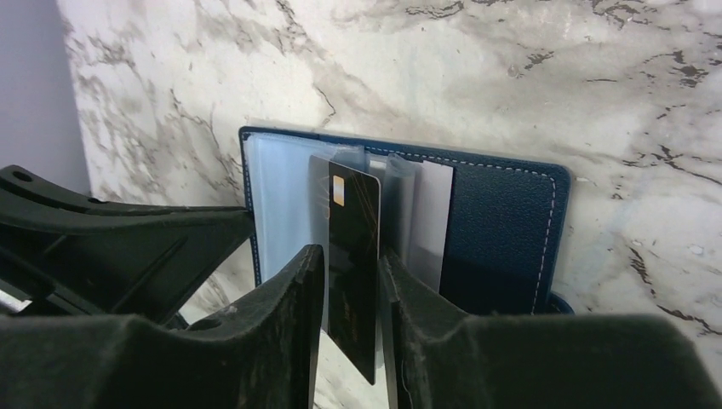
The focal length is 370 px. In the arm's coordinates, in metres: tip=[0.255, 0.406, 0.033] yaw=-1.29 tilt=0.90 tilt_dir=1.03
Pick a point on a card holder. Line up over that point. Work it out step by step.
Card holder: pixel (510, 192)
Where the gripper would land: (350, 253)
Gap right in the picture ≈ 0.057 m
Gap up in the picture ≈ 0.030 m
Picture right, in the arm's axes = (cos(yaw), sin(yaw)) = (cos(-1.29), sin(-1.29)) = (0.277, -0.961)
Picture up, in the arm's axes = (-sin(yaw), cos(yaw)) = (0.961, 0.277)
Move = gap right × picture right + gap up × picture up = 0.057 × (0.277, -0.961) + 0.030 × (0.961, 0.277) = (0.045, -0.046) m
Goal = tip + move = (0.255, 0.406) + (0.045, -0.046) = (0.300, 0.360) m
Distance to move = √(0.045² + (-0.046)²) = 0.064 m
Lined up already (within 0.02 m)? 0.064 ≥ 0.02, so no
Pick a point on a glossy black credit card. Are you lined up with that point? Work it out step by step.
Glossy black credit card: pixel (354, 187)
Where the gripper would land: (350, 253)
Gap right in the picture ≈ 0.006 m
Gap up in the picture ≈ 0.028 m
Picture right, in the arm's axes = (cos(yaw), sin(yaw)) = (cos(-1.29), sin(-1.29)) = (0.277, -0.961)
Picture up, in the arm's axes = (-sin(yaw), cos(yaw)) = (0.961, 0.277)
Move = gap right × picture right + gap up × picture up = 0.006 × (0.277, -0.961) + 0.028 × (0.961, 0.277) = (0.029, 0.002) m
Goal = tip + move = (0.255, 0.406) + (0.029, 0.002) = (0.284, 0.408) m
Distance to move = √(0.029² + 0.002²) = 0.029 m
Lined up (within 0.02 m)? 0.029 ≥ 0.02, so no
